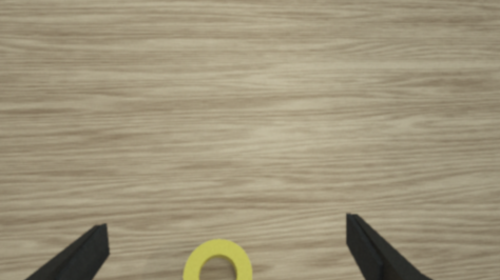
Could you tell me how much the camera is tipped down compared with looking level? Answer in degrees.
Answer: About 63°.
